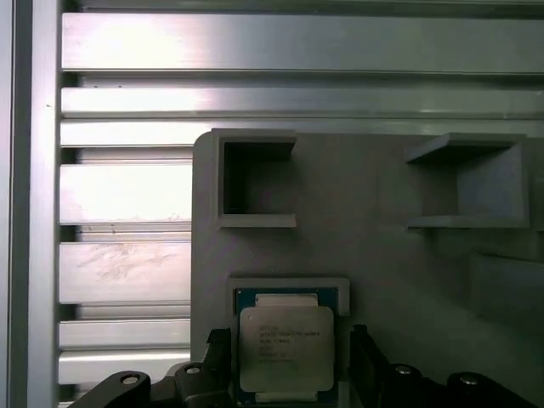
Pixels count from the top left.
[INFO] camera range to point (509, 105) (centimeters): 18
[INFO] spatial distance the grey plastic fixture plate at pixel (382, 254) to point (332, 297) (centimeters): 4
[INFO] the grey plastic fixture plate at pixel (382, 254) camera range (centimeters): 17
